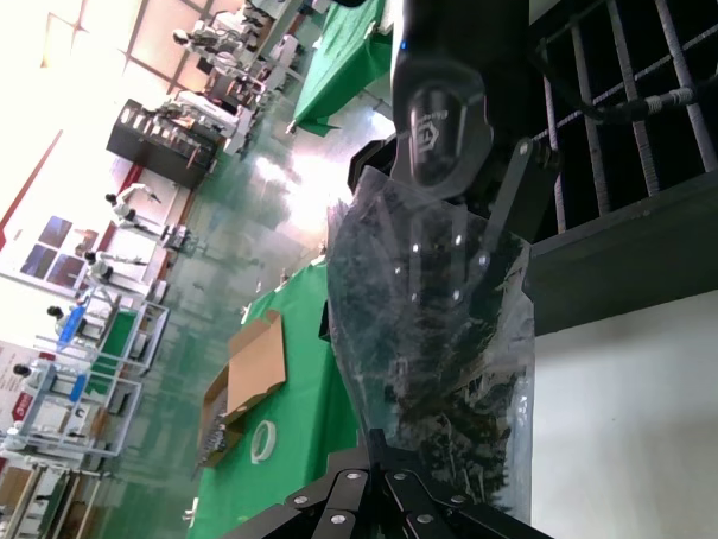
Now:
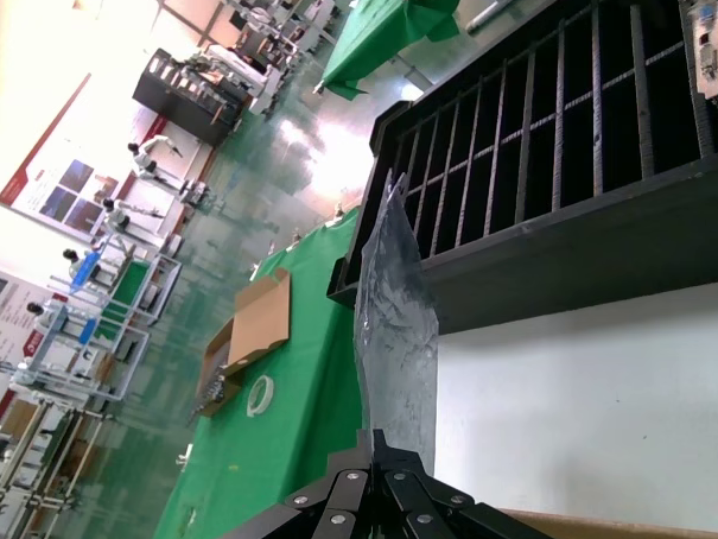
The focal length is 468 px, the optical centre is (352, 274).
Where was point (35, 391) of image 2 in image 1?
[27, 456]
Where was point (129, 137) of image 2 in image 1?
[106, 188]
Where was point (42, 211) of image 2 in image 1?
[22, 271]
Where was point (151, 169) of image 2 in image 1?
[130, 217]
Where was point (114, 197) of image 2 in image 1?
[95, 249]
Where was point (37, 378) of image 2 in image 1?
[28, 442]
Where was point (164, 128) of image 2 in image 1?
[140, 176]
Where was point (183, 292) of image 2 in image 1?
[173, 338]
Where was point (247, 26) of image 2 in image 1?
[214, 70]
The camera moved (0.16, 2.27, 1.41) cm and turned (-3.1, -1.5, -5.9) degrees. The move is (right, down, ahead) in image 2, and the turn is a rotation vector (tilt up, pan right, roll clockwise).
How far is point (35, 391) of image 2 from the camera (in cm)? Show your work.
Same point in image 1: (27, 456)
Lens distortion: small
With the camera's turn undone = (27, 456) rotated by (3.1, 1.5, 5.9) degrees = (35, 392)
Shift in y = 392 - 391 = 1 px, too small to triangulate
Estimated depth: about 571.9 cm
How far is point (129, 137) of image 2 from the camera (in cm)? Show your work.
Same point in image 1: (106, 188)
Lens distortion: small
With the camera's turn undone = (106, 188) rotated by (3.1, 1.5, 5.9) degrees = (130, 139)
Shift in y = 139 - 137 = 2 px, too small to triangulate
Estimated depth: about 716.6 cm
